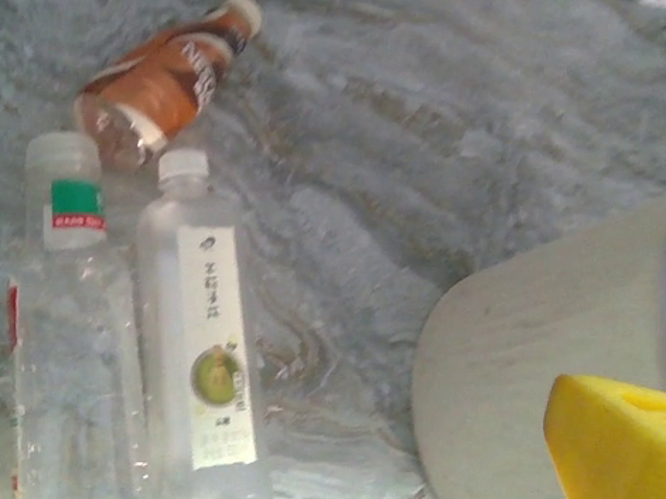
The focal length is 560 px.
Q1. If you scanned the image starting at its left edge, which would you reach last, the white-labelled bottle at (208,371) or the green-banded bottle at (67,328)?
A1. the white-labelled bottle

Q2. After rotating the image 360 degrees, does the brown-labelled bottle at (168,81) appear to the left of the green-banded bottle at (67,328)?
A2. no

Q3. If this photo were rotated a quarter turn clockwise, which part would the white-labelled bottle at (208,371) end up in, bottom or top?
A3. top

